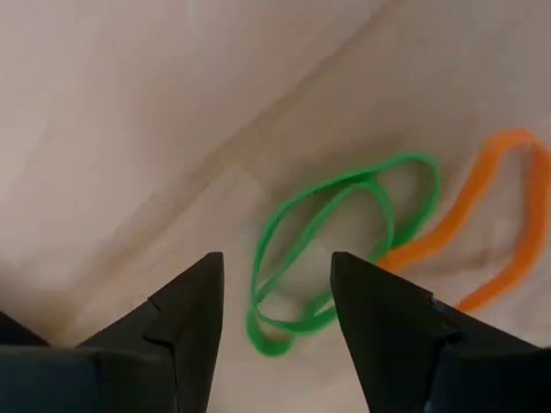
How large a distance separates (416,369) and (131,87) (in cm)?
9.7

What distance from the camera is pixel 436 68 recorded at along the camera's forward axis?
0.099 m

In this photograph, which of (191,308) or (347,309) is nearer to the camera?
(191,308)

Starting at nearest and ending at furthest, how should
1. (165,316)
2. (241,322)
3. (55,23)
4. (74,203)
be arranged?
(165,316), (55,23), (74,203), (241,322)

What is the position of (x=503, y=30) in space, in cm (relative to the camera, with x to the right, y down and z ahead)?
(5.5, -4.3, 9.5)

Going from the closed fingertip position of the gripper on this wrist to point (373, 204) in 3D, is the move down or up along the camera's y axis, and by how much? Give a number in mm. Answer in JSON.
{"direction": "up", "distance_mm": 21}

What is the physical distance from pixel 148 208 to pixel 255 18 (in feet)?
0.216

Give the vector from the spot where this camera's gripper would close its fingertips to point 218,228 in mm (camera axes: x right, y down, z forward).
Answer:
(-19, -13, 13)

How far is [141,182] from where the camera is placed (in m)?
0.116

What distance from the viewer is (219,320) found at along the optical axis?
96 mm

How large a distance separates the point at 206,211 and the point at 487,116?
0.085 meters

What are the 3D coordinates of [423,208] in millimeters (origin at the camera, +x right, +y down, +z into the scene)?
(44, 1, 116)

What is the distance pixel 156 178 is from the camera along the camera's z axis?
11.5 centimetres

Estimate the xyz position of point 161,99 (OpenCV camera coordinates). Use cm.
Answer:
(-3.3, -3.1, 10.4)

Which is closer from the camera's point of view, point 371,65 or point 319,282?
point 371,65

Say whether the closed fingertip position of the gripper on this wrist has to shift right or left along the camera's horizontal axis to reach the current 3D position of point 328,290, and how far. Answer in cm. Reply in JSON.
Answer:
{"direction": "right", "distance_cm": 1.8}

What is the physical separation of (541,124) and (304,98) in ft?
0.207

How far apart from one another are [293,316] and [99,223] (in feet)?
0.252

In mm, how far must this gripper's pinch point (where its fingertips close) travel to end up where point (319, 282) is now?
26

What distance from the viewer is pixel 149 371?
0.047 metres

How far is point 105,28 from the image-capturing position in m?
0.096

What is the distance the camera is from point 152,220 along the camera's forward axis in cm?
12.2

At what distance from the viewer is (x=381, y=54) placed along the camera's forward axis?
3.85 inches

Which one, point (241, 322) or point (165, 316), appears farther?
point (241, 322)

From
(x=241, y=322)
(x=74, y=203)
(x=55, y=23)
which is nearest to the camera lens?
(x=55, y=23)

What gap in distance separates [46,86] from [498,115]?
4.98 inches

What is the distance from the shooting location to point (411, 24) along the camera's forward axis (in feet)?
0.310
